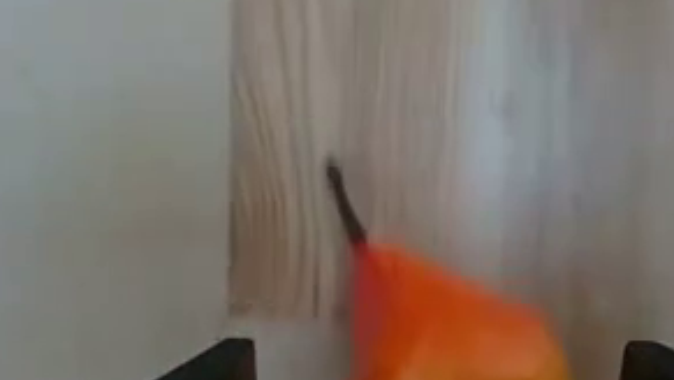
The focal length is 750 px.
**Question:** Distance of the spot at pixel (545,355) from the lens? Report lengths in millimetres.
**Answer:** The depth is 99 millimetres.

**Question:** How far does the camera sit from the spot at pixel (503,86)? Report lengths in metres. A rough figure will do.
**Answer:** Looks like 0.12 metres.

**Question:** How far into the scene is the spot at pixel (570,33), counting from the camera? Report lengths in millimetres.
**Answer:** I'd estimate 122 millimetres.

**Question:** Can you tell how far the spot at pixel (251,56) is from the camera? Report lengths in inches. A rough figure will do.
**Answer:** 5 inches.

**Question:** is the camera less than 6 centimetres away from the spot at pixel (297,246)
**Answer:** No.

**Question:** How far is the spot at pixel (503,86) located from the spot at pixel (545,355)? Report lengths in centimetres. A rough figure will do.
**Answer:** ~4 centimetres

